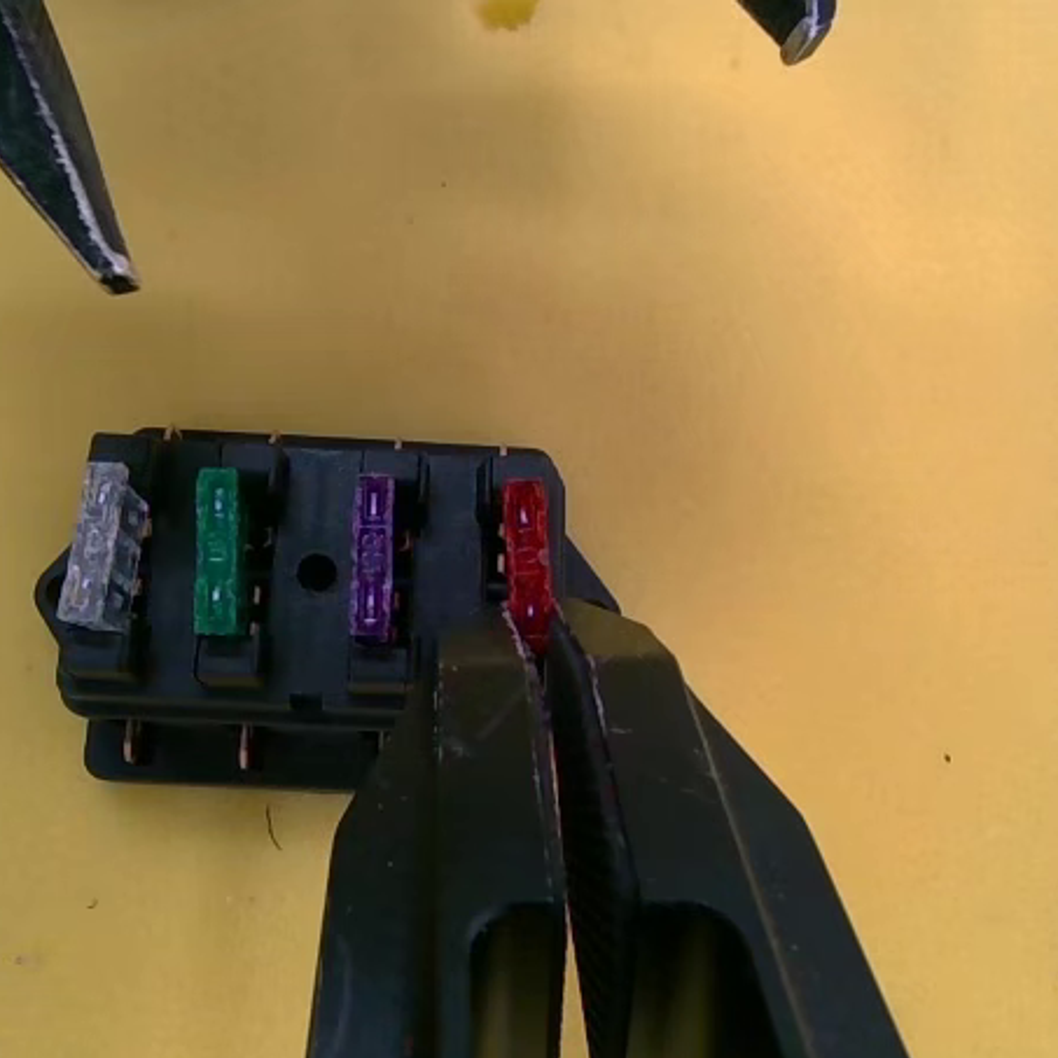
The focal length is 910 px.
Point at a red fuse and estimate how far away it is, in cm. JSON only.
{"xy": [526, 507], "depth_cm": 11.4}
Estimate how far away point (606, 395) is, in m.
0.148
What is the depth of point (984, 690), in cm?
13.4
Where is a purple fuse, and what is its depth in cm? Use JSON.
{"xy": [370, 624], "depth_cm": 11.6}
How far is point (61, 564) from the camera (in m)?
0.133
